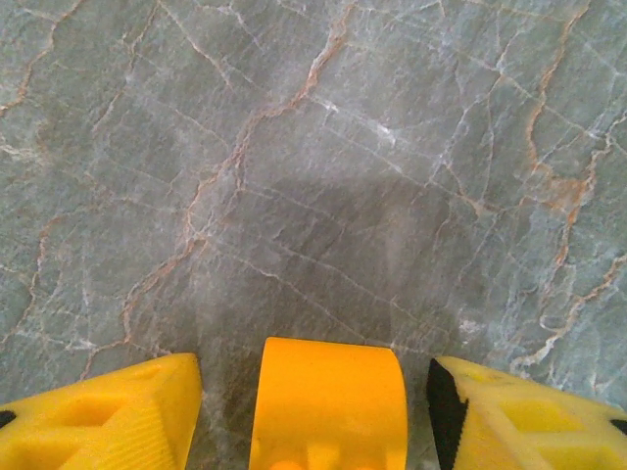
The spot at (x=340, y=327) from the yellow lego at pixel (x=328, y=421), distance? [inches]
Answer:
about 0.9in
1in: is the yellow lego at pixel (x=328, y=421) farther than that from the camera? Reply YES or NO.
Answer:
YES
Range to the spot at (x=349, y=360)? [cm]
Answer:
about 8.8cm
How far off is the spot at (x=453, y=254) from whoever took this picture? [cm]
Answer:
about 9.6cm
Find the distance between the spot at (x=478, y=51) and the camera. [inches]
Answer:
about 3.8in
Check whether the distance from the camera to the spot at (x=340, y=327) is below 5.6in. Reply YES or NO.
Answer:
YES
